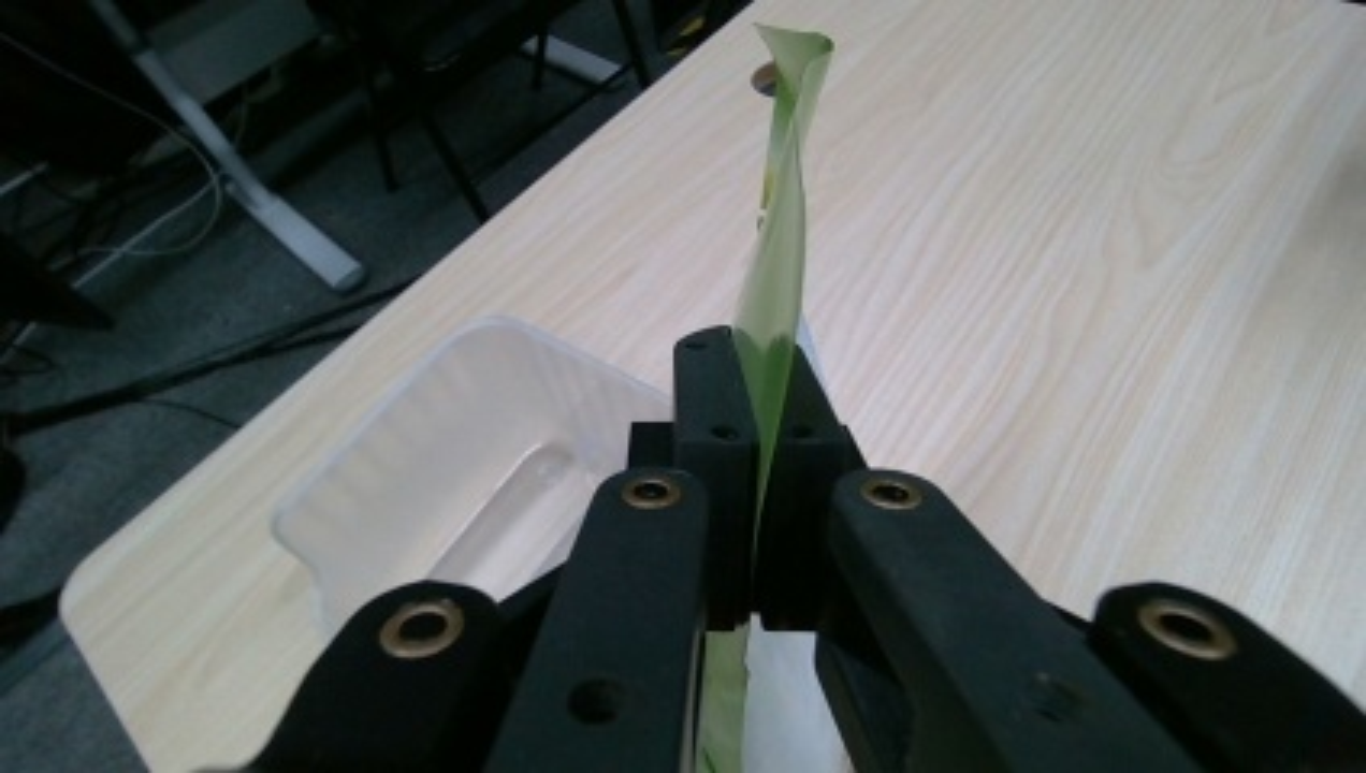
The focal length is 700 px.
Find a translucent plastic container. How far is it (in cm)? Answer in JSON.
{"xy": [449, 497], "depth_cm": 34.6}
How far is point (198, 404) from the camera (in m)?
1.32
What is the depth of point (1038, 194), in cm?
42.2
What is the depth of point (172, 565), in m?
0.36
